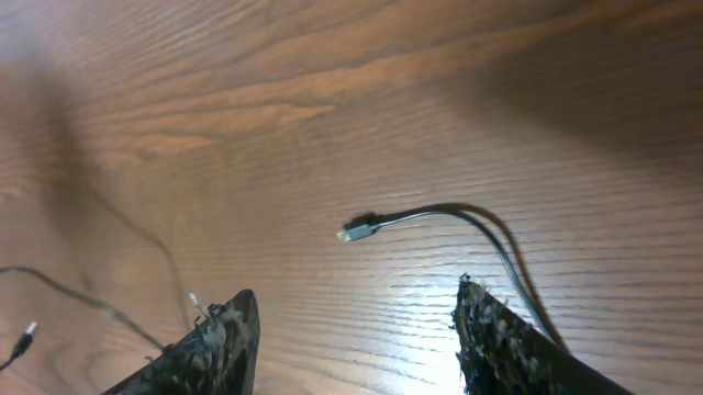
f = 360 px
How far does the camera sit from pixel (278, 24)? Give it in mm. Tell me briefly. The range from the camera to pixel (278, 24) is 230 mm.
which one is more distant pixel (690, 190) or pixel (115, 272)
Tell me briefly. Checking pixel (690, 190) against pixel (115, 272), the farther from the camera turns out to be pixel (115, 272).
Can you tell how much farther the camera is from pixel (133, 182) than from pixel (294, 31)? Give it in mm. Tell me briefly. Relative to pixel (294, 31), pixel (133, 182) is further back by 97 mm.
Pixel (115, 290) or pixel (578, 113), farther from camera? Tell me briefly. Between pixel (115, 290) and pixel (578, 113), the greater distance from the camera belongs to pixel (115, 290).
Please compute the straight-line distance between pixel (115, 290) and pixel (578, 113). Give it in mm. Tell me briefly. The direct distance between pixel (115, 290) and pixel (578, 113) works out to 409 mm.
